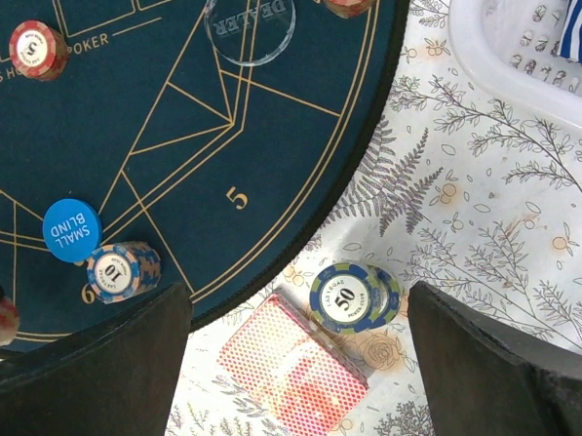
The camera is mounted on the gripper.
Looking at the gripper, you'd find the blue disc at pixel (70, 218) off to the left in this shot.
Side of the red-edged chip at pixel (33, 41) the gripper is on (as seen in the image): right
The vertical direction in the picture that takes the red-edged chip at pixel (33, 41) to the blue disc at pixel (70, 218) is down.
